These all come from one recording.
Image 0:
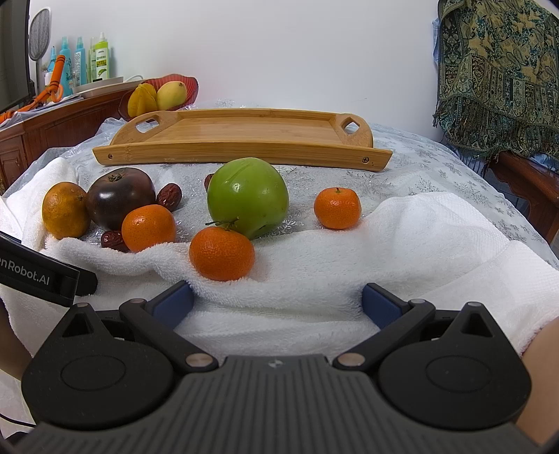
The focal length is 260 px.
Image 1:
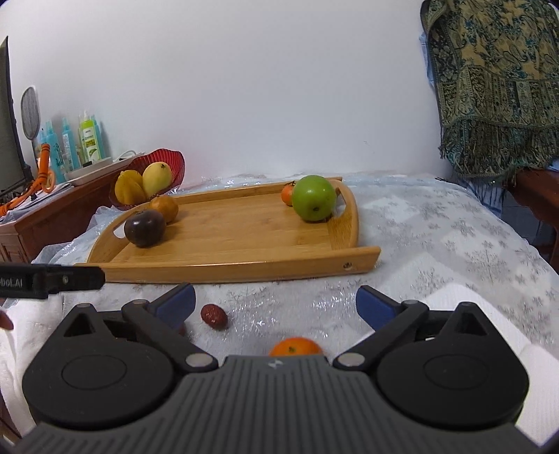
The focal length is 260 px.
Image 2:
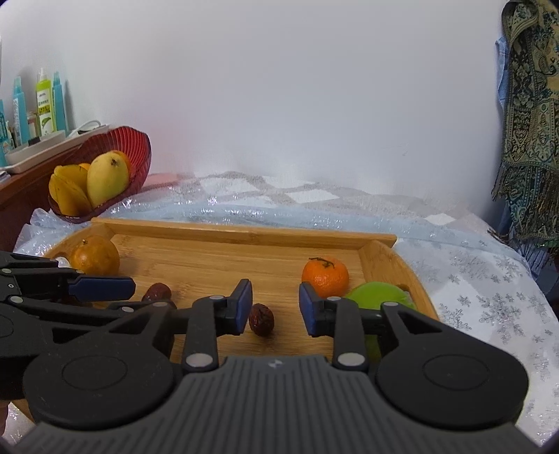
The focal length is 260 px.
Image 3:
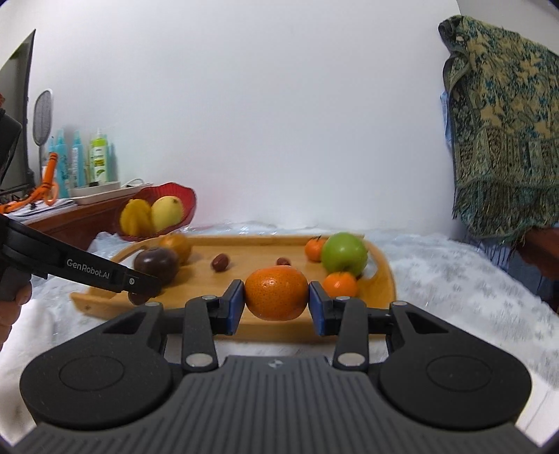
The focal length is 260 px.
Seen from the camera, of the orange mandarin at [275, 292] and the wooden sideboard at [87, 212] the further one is the wooden sideboard.
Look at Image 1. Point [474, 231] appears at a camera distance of 10.7 inches.
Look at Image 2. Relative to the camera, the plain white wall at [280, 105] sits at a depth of 18.6 inches.
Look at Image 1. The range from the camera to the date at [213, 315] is 7.8 inches.
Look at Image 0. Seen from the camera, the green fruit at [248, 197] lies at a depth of 6.2 inches.
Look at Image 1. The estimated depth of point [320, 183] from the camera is 12.2 inches.
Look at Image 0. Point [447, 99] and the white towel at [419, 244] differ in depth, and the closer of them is the white towel at [419, 244].
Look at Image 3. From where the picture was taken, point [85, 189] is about 20.8 inches away.
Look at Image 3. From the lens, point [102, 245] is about 18.2 inches away.
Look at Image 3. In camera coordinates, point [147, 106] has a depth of 29.1 inches.
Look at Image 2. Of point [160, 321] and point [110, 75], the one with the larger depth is point [110, 75].
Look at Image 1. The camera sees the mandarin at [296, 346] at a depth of 6.0 inches.
